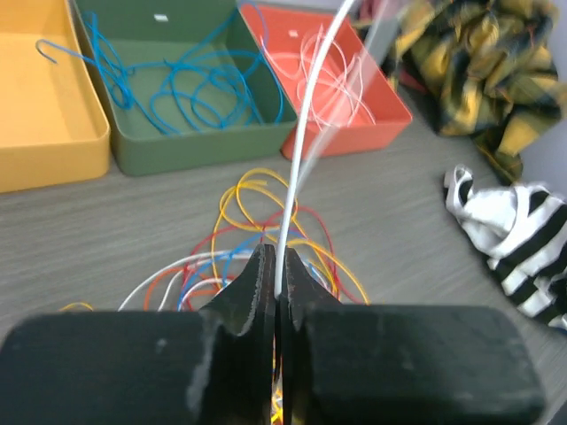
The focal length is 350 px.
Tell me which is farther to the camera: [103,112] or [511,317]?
[511,317]

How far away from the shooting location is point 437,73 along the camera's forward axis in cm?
54.5

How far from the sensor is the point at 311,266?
35.3 cm

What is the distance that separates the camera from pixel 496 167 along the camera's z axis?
1.946ft

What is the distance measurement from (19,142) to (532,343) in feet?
1.98

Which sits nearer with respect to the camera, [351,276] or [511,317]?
[351,276]

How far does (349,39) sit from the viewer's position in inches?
20.64

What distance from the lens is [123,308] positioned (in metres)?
0.27

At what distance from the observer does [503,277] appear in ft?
1.45

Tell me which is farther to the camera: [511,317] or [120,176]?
[511,317]

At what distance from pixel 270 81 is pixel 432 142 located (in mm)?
309

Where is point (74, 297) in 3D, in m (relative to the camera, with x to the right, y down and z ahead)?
(-0.160, 0.063, 0.263)

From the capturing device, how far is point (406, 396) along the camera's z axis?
3.0 centimetres

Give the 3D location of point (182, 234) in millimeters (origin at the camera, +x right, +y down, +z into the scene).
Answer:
(-95, 18, 322)

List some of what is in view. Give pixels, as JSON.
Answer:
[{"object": "white cable", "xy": [297, 142]}]

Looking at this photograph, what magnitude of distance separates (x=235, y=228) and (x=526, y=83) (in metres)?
0.50

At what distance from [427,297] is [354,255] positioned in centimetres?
10.1

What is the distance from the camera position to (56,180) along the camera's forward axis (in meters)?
0.29
